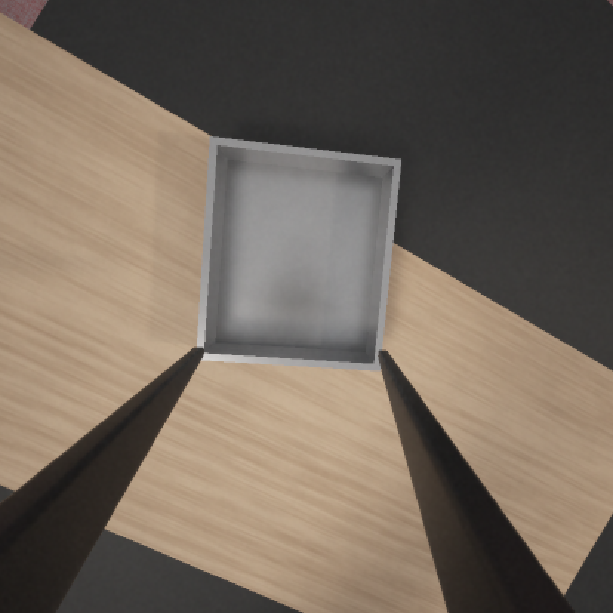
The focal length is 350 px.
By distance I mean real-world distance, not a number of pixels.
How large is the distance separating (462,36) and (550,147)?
0.11 meters

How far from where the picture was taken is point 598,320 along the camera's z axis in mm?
271

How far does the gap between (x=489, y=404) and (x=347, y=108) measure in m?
0.26

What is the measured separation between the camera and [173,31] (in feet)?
0.79

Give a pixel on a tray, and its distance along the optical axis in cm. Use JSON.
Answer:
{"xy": [296, 255], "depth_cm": 25.8}

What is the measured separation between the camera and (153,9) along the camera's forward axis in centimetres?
23.9

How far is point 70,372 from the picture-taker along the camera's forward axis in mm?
271

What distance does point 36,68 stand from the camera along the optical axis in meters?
0.24

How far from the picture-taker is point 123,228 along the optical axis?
0.846 ft

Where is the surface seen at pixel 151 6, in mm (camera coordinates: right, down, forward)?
(-106, -209, 238)

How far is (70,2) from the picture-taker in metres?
0.24

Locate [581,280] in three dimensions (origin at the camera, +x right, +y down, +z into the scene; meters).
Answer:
(0.228, -0.022, 0.267)

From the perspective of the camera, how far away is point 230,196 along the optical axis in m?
0.25

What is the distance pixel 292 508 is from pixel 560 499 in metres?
0.23

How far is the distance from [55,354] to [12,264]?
7.0 cm
